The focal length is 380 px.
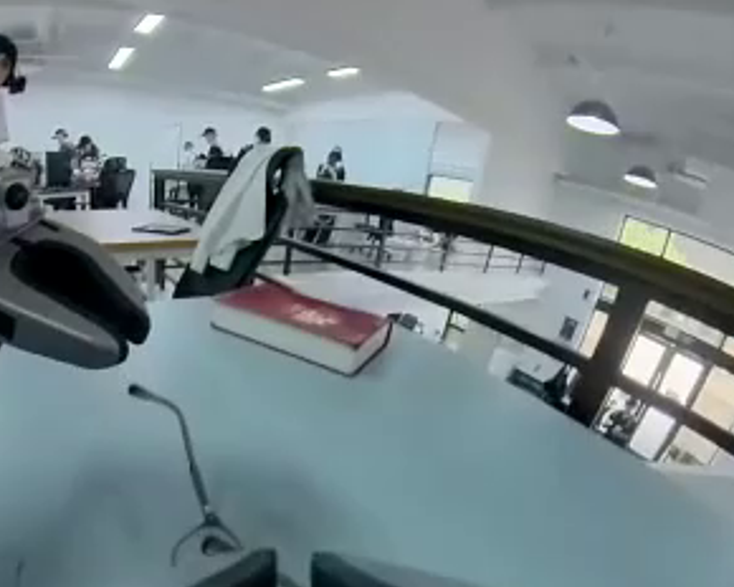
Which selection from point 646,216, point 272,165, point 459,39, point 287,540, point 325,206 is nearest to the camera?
point 287,540

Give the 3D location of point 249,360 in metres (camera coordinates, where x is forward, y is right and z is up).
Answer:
(0.530, -0.171, -0.095)

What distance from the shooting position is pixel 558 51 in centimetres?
438.6

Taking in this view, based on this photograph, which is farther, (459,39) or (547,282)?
(547,282)

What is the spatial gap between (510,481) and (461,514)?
9.8 centimetres

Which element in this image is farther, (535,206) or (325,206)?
(535,206)

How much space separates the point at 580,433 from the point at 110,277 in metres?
0.642

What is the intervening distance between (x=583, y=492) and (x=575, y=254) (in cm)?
47.8

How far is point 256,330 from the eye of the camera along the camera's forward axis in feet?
1.939

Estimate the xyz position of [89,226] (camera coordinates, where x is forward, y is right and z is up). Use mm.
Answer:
(1323, -1101, 317)

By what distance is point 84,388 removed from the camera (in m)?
0.371

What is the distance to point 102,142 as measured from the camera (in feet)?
13.860

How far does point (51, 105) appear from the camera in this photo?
378.2 centimetres

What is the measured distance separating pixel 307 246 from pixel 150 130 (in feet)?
15.125

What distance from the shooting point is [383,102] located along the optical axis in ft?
17.733

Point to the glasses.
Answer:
(198, 540)

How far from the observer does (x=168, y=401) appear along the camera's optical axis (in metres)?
0.393

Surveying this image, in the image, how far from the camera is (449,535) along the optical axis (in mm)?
300
